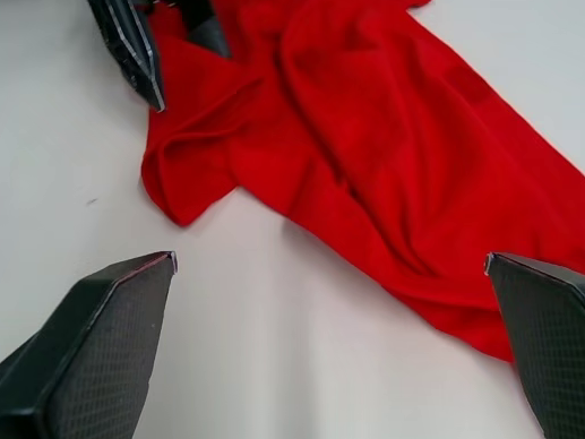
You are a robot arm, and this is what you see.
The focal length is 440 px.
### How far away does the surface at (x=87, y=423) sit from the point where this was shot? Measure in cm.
roughly 6.3 cm

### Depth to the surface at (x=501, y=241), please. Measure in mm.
roughly 242 mm

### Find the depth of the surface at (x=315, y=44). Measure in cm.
roughly 31.5 cm

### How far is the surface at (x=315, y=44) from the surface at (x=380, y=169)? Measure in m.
roughly 0.124 m

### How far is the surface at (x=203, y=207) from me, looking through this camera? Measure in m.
roughly 0.233 m

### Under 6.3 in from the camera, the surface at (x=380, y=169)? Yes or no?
no

